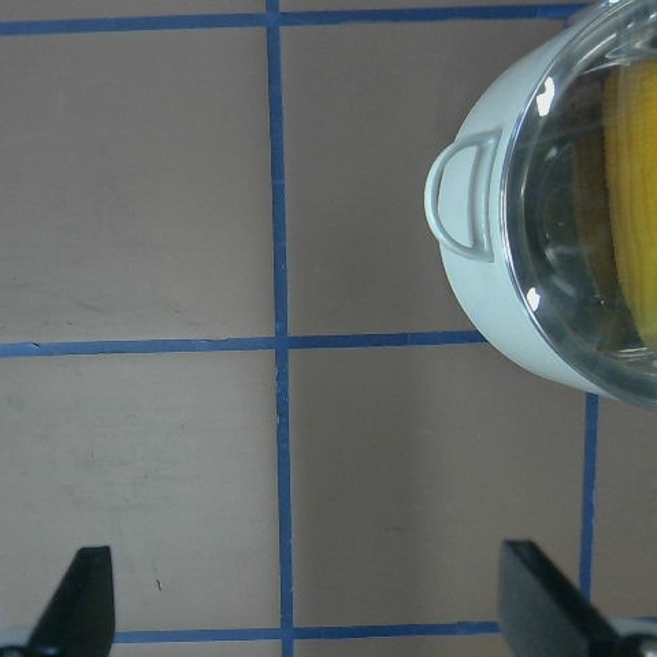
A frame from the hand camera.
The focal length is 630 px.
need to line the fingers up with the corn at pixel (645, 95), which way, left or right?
right
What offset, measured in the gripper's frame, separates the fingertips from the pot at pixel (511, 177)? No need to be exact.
13 cm right; 12 cm up; 20 cm forward
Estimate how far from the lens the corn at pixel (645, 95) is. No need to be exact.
roughly 38 cm
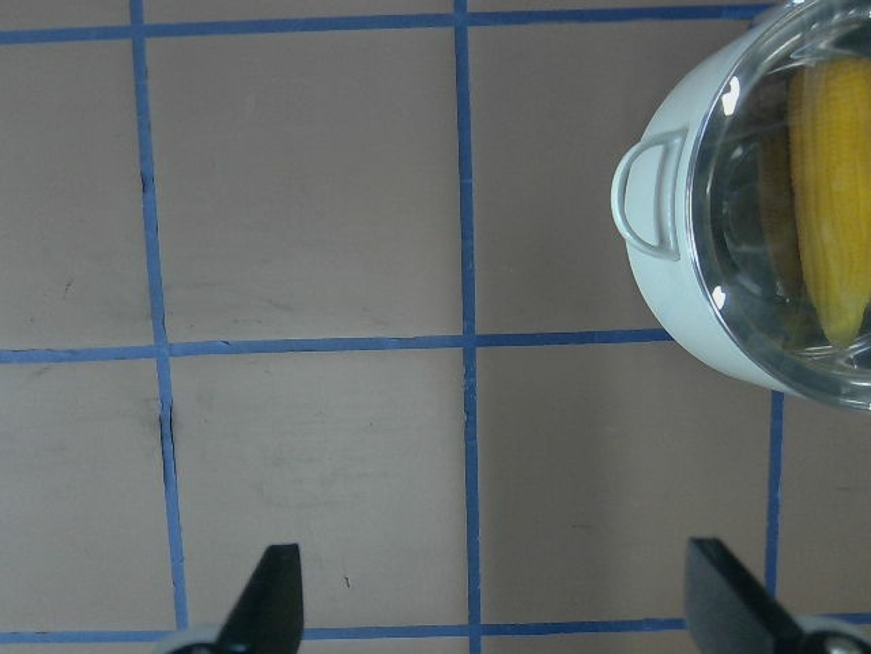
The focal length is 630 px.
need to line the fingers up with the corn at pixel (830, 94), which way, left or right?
right
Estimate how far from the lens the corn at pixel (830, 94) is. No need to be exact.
roughly 38 cm
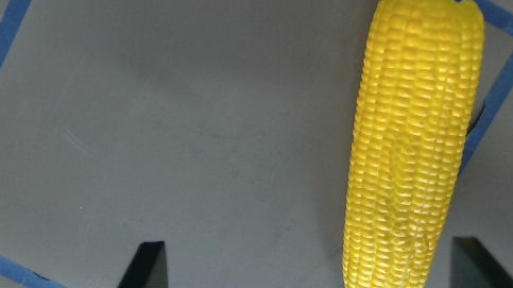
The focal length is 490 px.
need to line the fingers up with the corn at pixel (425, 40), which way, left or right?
right
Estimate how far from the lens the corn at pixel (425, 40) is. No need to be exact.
roughly 21 cm
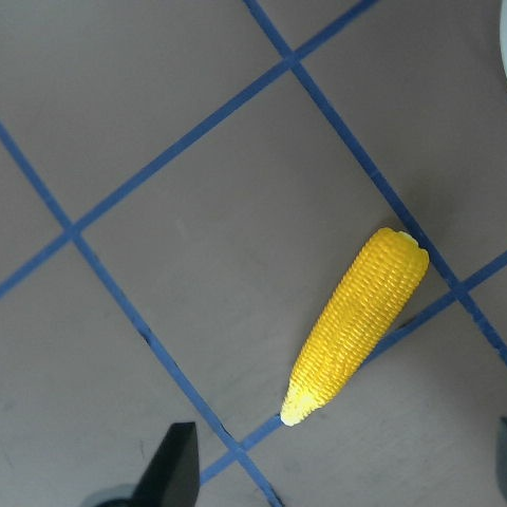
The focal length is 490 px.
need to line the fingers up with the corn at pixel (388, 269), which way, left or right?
right
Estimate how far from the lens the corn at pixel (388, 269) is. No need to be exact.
roughly 37 cm
